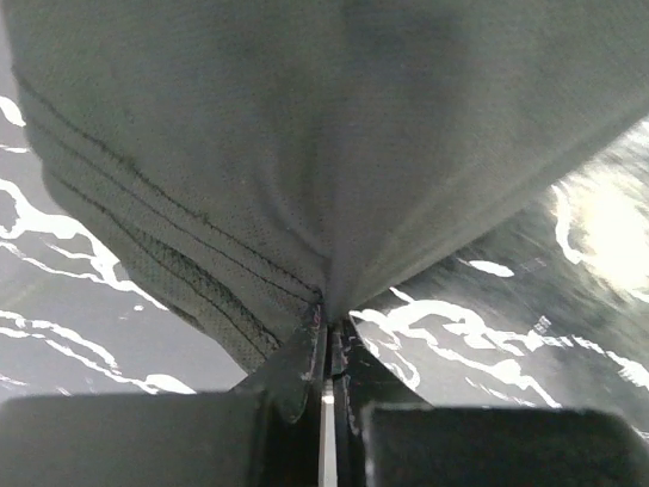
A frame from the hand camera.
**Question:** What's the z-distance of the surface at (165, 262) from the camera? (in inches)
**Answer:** Maybe 6.0 in.

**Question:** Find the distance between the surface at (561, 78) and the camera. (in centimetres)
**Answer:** I'd say 10.4 cm.

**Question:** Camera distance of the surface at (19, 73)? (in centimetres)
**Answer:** It's about 13.3 cm away.

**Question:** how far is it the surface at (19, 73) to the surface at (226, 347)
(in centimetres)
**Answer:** Approximately 10.3 cm.

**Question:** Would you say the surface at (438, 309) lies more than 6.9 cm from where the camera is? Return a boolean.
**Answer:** true

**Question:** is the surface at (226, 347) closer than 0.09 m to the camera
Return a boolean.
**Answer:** false

